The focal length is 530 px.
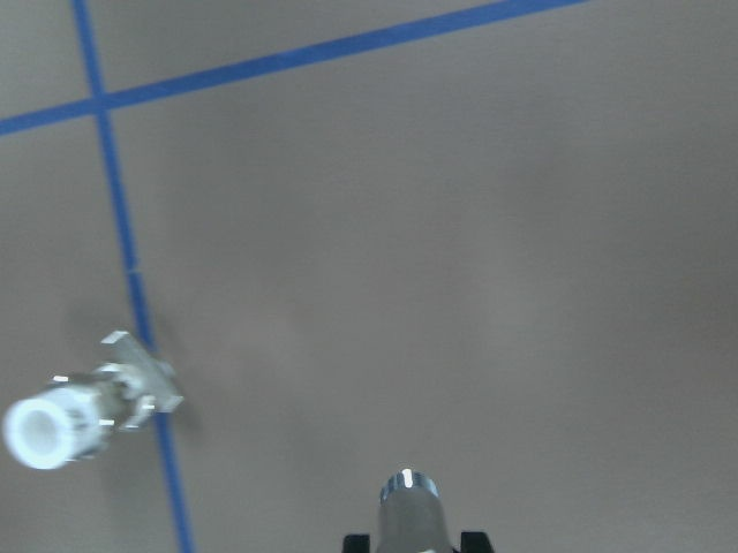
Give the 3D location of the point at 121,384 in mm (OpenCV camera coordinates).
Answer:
(-130, 58, 280)

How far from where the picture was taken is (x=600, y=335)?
0.291 meters

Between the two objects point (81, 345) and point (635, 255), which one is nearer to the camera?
point (635, 255)

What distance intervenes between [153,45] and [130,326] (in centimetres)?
17.4

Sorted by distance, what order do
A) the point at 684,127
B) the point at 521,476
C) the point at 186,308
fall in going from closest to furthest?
the point at 684,127 → the point at 521,476 → the point at 186,308

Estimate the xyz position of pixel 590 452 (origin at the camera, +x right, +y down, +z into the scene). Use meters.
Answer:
(0.123, 0.099, 0.296)

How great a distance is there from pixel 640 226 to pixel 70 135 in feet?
1.122

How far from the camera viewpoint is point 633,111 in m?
0.279

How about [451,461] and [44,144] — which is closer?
[451,461]

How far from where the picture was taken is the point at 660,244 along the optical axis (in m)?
0.282

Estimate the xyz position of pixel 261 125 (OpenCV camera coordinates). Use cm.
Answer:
(-6.4, -8.8, 31.4)

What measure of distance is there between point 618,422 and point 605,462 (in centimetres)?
2.4

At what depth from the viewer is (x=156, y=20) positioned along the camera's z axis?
32.0cm

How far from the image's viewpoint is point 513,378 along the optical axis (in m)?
0.300

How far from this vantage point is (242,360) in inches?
12.85

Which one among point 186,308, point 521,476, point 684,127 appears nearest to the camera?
point 684,127

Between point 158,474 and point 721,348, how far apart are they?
1.114 ft

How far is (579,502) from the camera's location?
0.981 ft

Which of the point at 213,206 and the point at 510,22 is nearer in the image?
the point at 510,22

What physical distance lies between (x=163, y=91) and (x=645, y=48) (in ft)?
0.894

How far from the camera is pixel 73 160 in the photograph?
336 mm

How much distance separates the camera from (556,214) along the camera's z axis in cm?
28.9

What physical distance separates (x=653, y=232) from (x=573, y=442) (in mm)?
123
